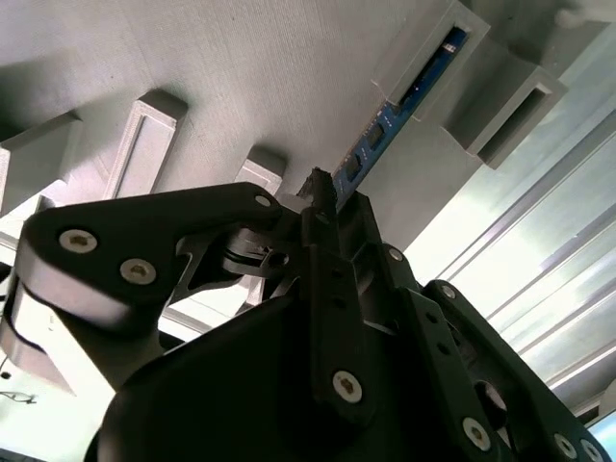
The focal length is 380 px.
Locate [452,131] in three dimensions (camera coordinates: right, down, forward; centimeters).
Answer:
(5.8, -3.9, 15.2)

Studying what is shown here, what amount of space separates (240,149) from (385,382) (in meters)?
0.117

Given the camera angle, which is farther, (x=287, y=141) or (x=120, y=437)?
(x=287, y=141)

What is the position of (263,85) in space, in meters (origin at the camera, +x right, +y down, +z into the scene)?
(-0.017, -0.056, 0.150)

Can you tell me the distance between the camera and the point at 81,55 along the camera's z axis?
146 millimetres

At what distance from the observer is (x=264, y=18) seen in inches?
5.42

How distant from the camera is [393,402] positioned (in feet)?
0.251

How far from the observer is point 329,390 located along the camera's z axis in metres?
0.065

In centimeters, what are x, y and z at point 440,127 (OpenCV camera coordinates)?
(5.5, -4.2, 15.7)

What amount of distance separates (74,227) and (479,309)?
0.209m

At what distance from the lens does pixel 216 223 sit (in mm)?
97

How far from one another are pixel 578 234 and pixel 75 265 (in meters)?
0.216

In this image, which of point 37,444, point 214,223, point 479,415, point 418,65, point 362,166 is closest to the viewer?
point 479,415

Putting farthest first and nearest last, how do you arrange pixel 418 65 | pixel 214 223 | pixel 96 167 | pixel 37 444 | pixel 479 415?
pixel 37 444 → pixel 96 167 → pixel 418 65 → pixel 214 223 → pixel 479 415

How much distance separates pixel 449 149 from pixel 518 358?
0.092 meters

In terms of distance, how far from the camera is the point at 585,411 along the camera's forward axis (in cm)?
25.4

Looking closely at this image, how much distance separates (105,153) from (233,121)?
6.1 cm

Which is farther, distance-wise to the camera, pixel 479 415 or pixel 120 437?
pixel 479 415

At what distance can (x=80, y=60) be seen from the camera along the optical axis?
14.7 cm

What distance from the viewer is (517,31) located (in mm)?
138

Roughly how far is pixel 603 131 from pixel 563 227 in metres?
0.049

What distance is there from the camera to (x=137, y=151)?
15.7 cm

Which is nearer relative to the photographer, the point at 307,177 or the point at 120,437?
the point at 120,437
